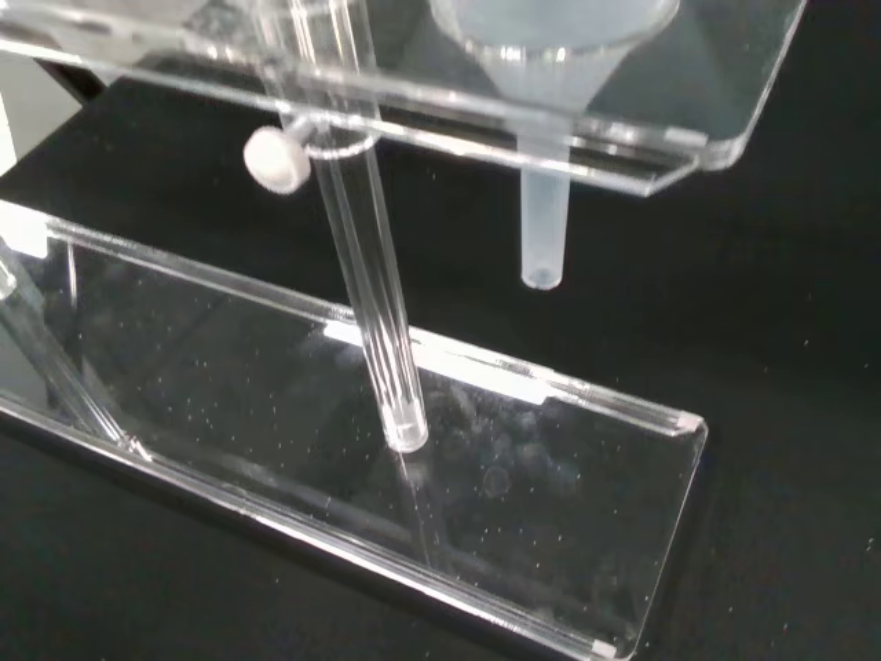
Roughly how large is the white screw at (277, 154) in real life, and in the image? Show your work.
Physical size ≈ 1.4 cm
Edges: (275, 193), (279, 128)
Size in the image = sqrt((279 - 275)^2 + (193 - 128)^2) = 65 px
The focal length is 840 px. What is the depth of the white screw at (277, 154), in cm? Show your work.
Distance from the camera = focal length * physical size / size in the image = 840 * 1.4 / 65 = 18.1 cm
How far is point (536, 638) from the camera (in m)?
0.262
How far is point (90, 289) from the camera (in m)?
0.384
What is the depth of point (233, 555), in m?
0.291
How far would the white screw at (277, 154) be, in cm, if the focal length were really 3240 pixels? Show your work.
Distance from the camera = focal length * physical size / size in the image = 3240 * 1.4 / 65 = 69.8 cm
